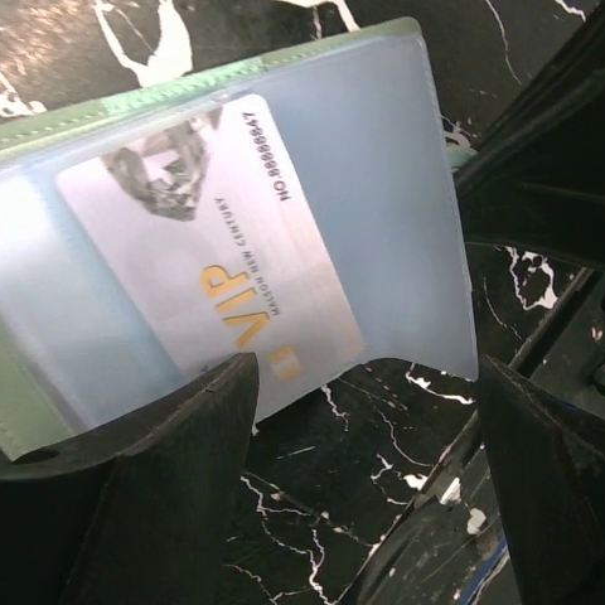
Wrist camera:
lateral offset of the pale vip card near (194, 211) from the gripper fingers (meters)? Tell me briefly. About 0.045 m to the left, I think.
What is the remaining forward travel for the fingers to reach the pale vip card (meters)? Tell me briefly. 0.022 m more.
